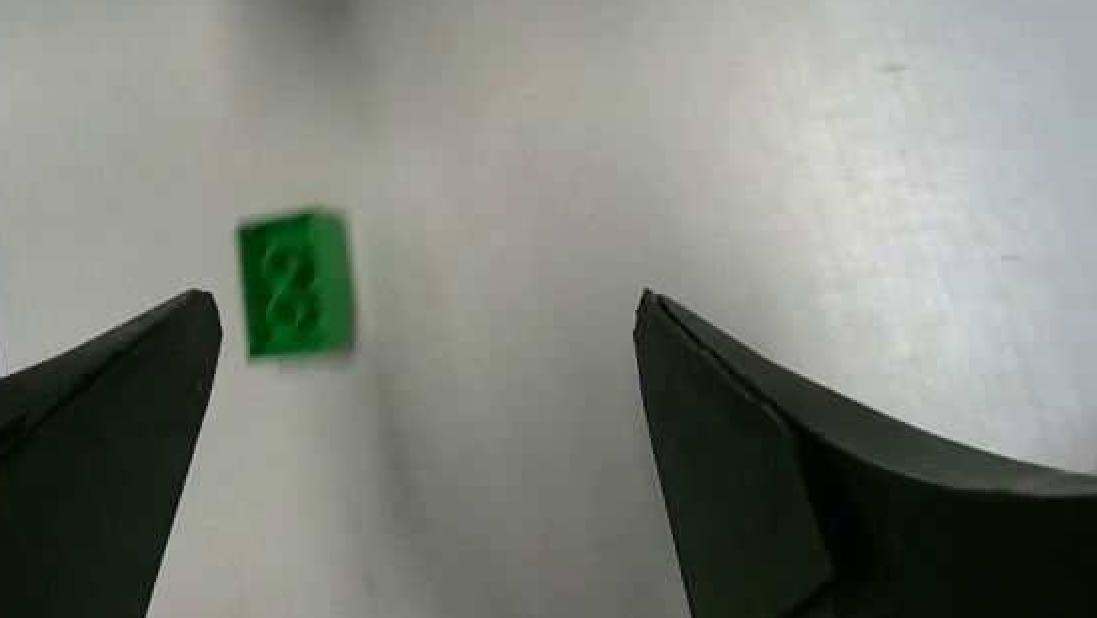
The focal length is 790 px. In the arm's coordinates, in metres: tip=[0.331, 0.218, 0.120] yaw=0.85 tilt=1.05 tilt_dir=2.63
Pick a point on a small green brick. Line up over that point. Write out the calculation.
Small green brick: pixel (294, 269)
Where the gripper would land: (550, 319)
Offset right in the image ≈ -0.083 m
Offset up in the image ≈ 0.017 m
Image right, in the arm's axes = (cos(yaw), sin(yaw)) = (cos(0.85), sin(0.85)) = (0.660, 0.751)
Image up, in the arm's axes = (-sin(yaw), cos(yaw)) = (-0.751, 0.660)
Move = offset right × image right + offset up × image up = -0.083 × (0.660, 0.751) + 0.017 × (-0.751, 0.660) = (-0.068, -0.051) m
Goal = tip + move = (0.331, 0.218) + (-0.068, -0.051) = (0.263, 0.167) m
Length of the move = √((-0.068)² + (-0.051)²) = 0.085 m
Lined up to begin with (within 0.02 m)? 0.085 ≥ 0.02, so no
